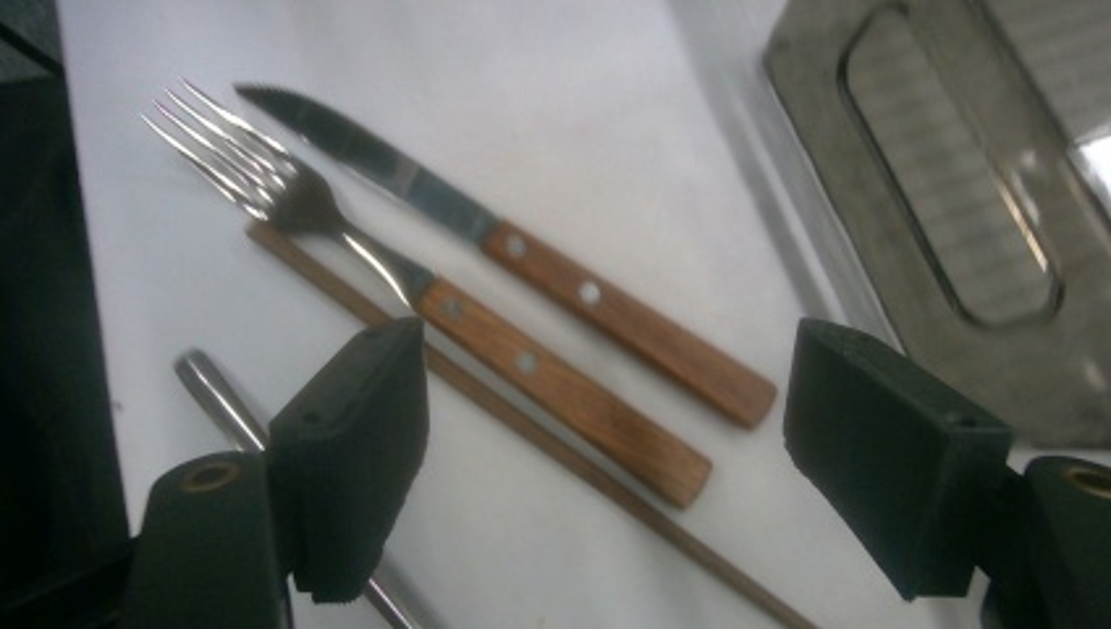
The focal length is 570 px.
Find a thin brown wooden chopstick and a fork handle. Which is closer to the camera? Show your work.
Thin brown wooden chopstick: pixel (263, 234), depth ≈ 18.5 cm
Fork handle: pixel (664, 465), depth ≈ 15.9 cm
Depths: 15.9 < 18.5
Answer: fork handle
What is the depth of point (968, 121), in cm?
12.7
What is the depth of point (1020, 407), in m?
0.138
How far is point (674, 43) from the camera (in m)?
0.203
